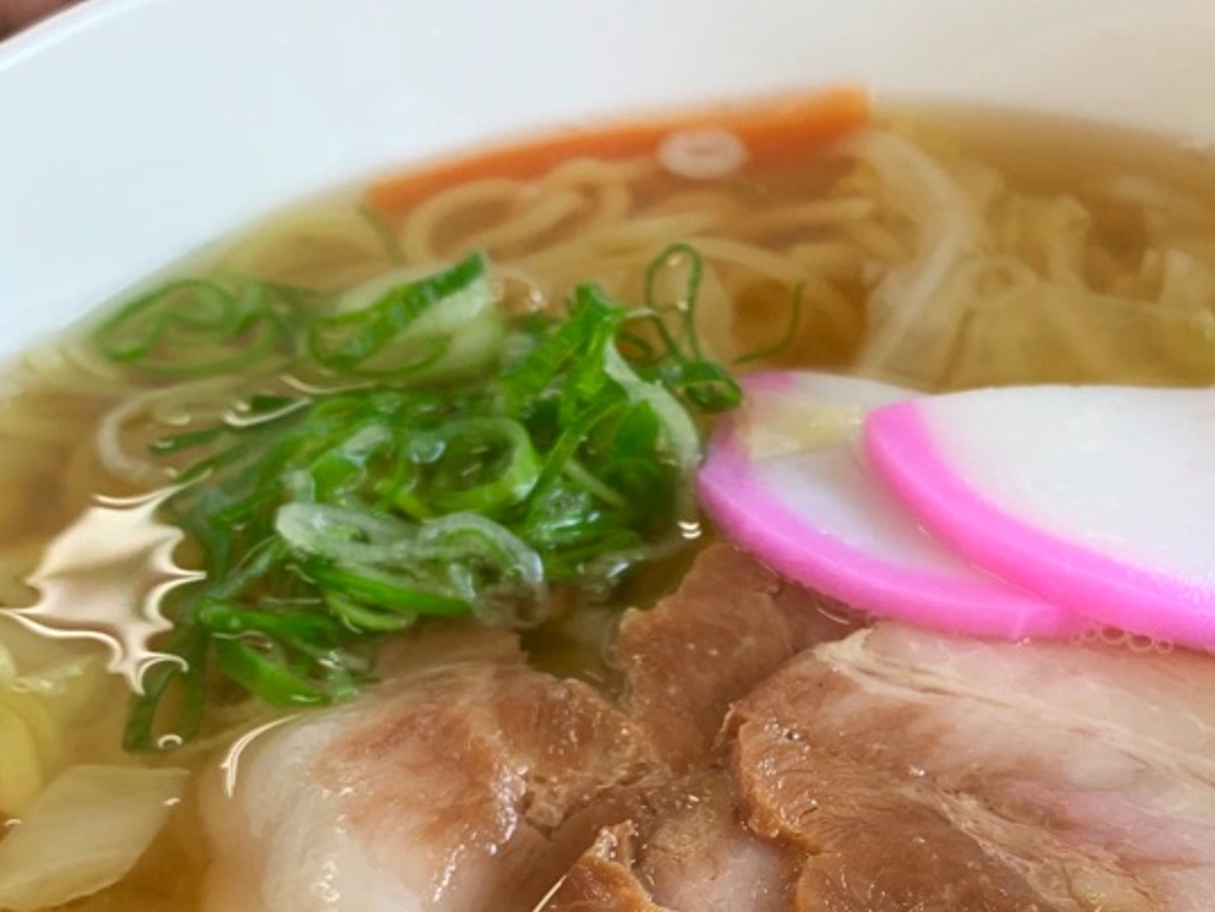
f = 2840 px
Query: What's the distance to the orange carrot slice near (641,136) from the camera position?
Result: Around 282 millimetres.
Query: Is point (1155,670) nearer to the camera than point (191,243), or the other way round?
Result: Point (1155,670).
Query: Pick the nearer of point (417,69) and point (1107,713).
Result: Point (1107,713).
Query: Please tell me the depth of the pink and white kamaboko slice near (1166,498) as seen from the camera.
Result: Around 235 millimetres.
